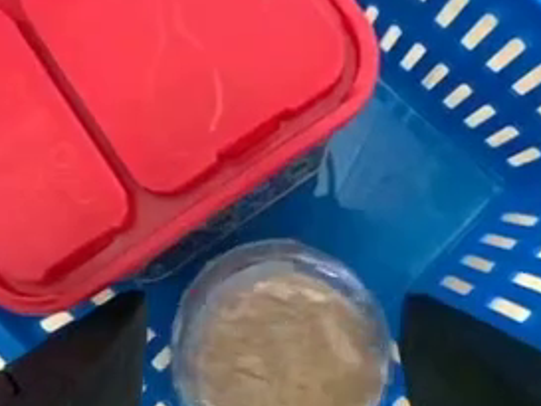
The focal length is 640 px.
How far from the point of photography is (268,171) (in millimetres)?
90

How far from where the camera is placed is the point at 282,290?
0.108 meters

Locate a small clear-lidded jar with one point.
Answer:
(280, 343)

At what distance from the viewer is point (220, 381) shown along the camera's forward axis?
4.16 inches

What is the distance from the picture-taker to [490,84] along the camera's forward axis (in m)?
0.143

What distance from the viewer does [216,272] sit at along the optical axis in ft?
0.365

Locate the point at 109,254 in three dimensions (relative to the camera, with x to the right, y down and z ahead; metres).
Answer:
(-0.023, 0.007, 0.090)

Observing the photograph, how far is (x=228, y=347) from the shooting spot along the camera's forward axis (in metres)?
0.106

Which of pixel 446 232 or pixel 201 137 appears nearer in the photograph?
pixel 201 137

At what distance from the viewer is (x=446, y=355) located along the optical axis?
90 millimetres

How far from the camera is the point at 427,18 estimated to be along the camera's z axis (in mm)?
140

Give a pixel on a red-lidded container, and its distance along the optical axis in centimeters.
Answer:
[133,60], 8.8 centimeters

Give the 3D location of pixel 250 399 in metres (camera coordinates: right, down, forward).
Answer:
(-0.004, 0.032, 0.105)

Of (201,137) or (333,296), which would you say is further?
(333,296)

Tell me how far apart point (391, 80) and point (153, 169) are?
97mm

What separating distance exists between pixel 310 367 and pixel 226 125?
0.044m

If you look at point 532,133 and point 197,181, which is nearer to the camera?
point 197,181

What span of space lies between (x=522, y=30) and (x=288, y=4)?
0.056 metres
